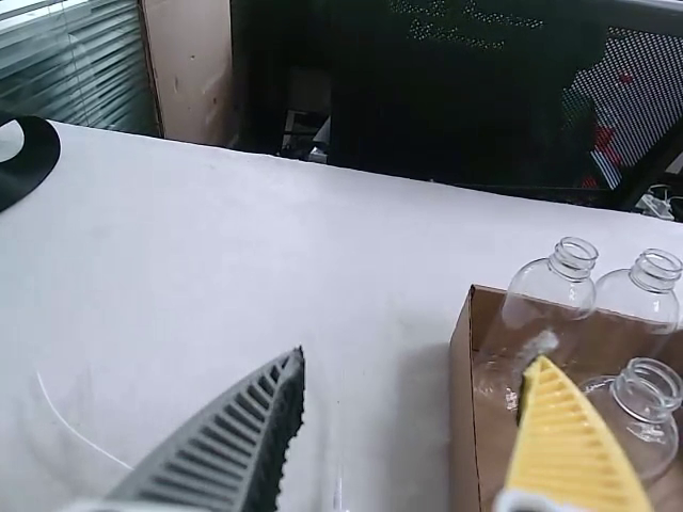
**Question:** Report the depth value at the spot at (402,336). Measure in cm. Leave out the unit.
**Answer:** 38

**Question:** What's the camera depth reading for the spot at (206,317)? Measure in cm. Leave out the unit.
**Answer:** 38

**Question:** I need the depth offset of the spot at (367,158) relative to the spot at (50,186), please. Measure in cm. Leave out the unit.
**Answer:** 23

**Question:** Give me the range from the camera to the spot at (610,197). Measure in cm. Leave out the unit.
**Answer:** 74

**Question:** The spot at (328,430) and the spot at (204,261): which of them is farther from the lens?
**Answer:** spot at (204,261)

